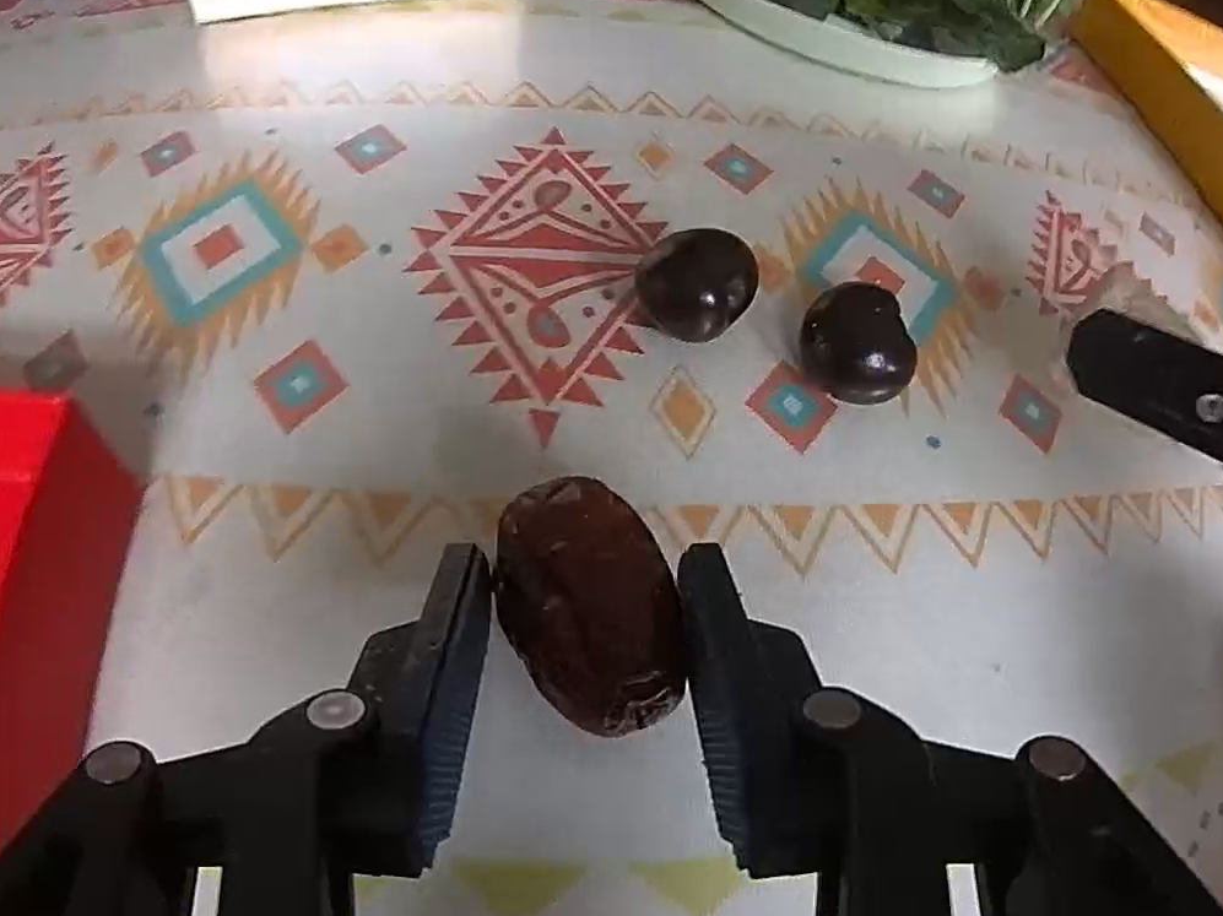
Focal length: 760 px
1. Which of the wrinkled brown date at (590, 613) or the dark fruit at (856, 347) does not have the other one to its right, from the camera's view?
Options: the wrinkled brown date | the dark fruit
the dark fruit
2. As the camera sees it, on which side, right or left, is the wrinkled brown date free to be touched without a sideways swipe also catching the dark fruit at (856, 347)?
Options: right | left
left
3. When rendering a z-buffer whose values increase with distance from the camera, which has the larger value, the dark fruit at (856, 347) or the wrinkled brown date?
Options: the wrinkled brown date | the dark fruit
the dark fruit
